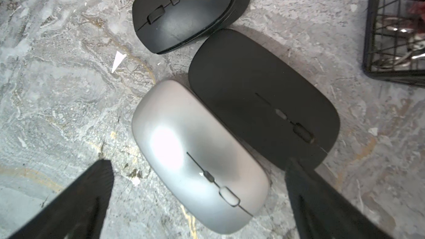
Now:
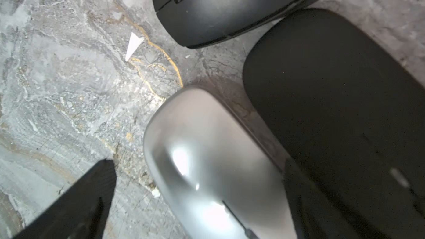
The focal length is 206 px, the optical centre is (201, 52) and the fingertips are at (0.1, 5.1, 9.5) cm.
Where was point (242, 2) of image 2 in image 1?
[189, 20]
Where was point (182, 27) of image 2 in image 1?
[154, 39]
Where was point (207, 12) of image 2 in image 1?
[169, 27]
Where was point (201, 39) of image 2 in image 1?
[167, 46]
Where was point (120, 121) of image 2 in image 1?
[105, 122]
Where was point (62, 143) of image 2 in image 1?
[50, 153]
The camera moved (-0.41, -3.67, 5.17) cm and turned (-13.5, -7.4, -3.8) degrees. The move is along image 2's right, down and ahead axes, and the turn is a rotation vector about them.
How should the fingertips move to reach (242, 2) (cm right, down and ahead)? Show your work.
Match in image 1: (189, 20)
Lens distortion: small
Corrected for the turn = (189, 20) rotated by (13.5, 7.4, 3.8) degrees = (220, -33)
Disparity in y = -33 - 2 = -35 px
Pixels from centre = -33 - 52 = -85 px
Depth = (focal length * move down - pixels from centre * move ahead) / disparity = (206 * (-3.67) - (-85) * 5.17) / (-35) = (-756.02 - (-439.45)) / (-35) = -316.57 / (-35) = 9.0 cm
Right of the camera = (x - centre x) * depth / focal length = (242 - 201) * 9.0 / 206 = 1.8 cm
Down from the camera = (y - centre y) * depth / focal length = (2 - 52) * 9.0 / 206 = -2.2 cm
Offset = (right, down, depth) - fingertips = (1.8, -2.2, 9.0) - (0.1, 5.1, 9.5) = (1.7, -7.3, -0.5) cm
Between the fingers? no
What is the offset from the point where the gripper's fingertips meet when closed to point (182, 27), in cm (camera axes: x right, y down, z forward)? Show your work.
Match in image 1: (154, 39)
Lens distortion: small
Corrected for the turn = (154, 39) rotated by (13.5, 7.4, 3.8) degrees = (183, -13)
Disparity in y = -13 - 27 = -40 px
Pixels from centre = -13 - 52 = -65 px
Depth = (focal length * move down - pixels from centre * move ahead) / disparity = (206 * (-3.67) - (-65) * 5.17) / (-40) = (-756.02 - (-336.05)) / (-40) = -419.97 / (-40) = 10.5 cm
Right of the camera = (x - centre x) * depth / focal length = (182 - 201) * 10.5 / 206 = -1.0 cm
Down from the camera = (y - centre y) * depth / focal length = (27 - 52) * 10.5 / 206 = -1.3 cm
Offset = (right, down, depth) - fingertips = (-1.0, -1.3, 10.5) - (0.1, 5.1, 9.5) = (-1.1, -6.4, 1.0) cm
Between the fingers? no
